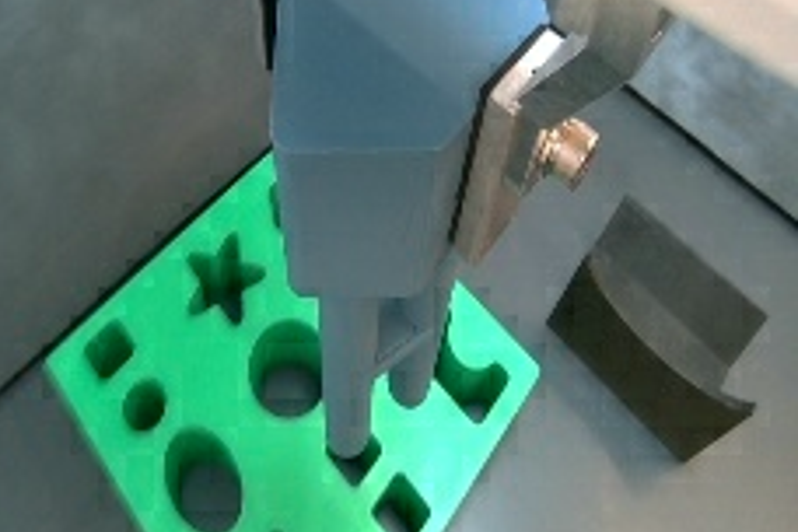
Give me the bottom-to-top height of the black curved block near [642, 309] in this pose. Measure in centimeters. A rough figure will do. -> 6cm
